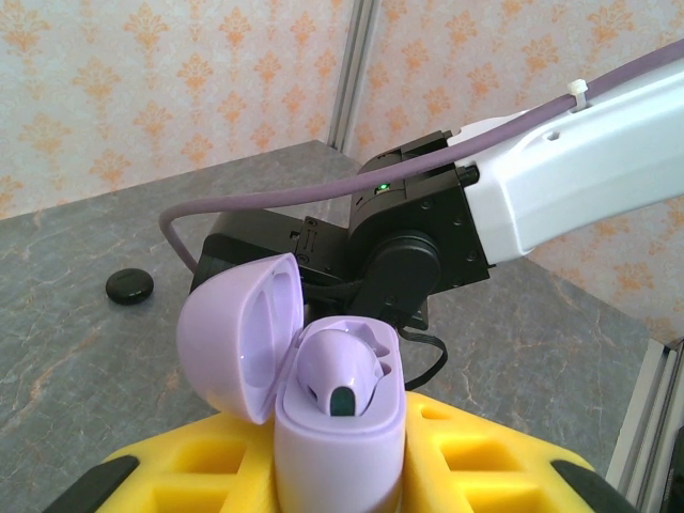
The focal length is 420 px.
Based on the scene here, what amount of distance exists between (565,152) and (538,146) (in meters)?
0.011

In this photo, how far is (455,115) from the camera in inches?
30.03

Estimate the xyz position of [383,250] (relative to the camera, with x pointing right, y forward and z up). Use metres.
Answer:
(0.021, 0.193, 0.003)

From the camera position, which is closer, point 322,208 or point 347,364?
point 347,364

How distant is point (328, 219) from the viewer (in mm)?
683

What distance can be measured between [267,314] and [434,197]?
12.8cm

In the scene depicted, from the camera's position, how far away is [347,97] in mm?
886

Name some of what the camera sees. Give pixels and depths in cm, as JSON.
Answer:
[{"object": "black case", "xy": [129, 285], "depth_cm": 46.5}, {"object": "open pale lilac charging case", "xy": [340, 433], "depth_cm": 5.7}]

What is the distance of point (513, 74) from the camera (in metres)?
0.673

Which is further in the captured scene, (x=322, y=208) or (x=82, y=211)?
(x=322, y=208)

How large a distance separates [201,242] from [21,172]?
0.783 feet

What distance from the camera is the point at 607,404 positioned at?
0.485m

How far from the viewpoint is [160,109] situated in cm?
62.7

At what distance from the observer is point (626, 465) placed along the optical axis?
17.04 inches

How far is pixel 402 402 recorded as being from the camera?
0.066m

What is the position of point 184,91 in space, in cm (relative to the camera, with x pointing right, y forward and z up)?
(-23.4, 64.1, 25.5)

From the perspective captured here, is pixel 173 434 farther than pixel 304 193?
No

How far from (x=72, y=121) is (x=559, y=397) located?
0.696 metres
